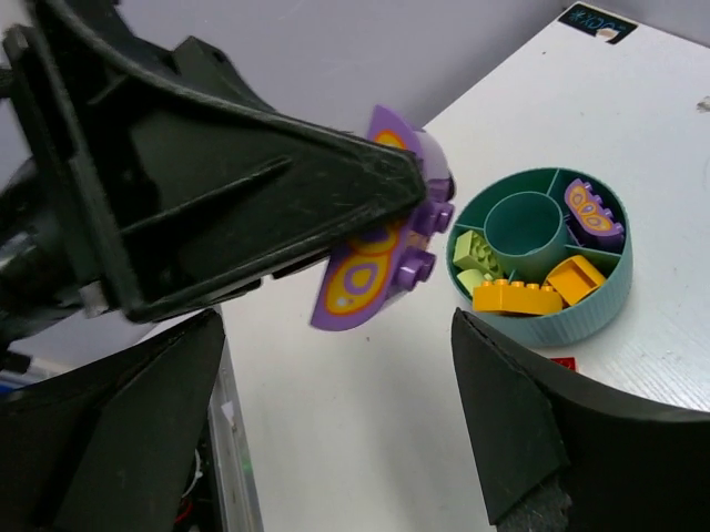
**Question:** Quick check: is the round teal plastic cup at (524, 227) more than 600 millimeters away from the fingertips on the gripper, as the crow flies? True or false?
**Answer:** False.

**Question:** State which way the purple lego at (592, 224) must move sideways for it to be horizontally centred in the photo.
**Answer:** left

